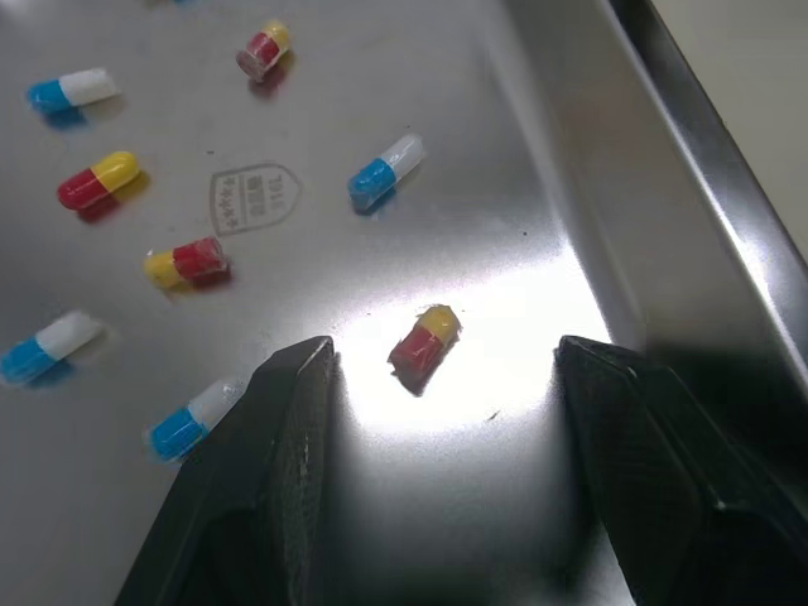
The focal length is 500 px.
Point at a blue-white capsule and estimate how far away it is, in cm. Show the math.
Pixel: (77, 89)
Opposite edges: (31, 103), (111, 79)
Apparent size = sqrt((111 - 31)**2 + (103 - 79)**2) = 84 px
Real size ~ 2.1 cm
Depth = focal length * real size / apparent size = 500 * 2.1 / 84 = 12.5 cm
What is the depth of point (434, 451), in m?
0.096
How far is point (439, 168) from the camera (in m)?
0.120
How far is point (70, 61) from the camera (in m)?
0.142
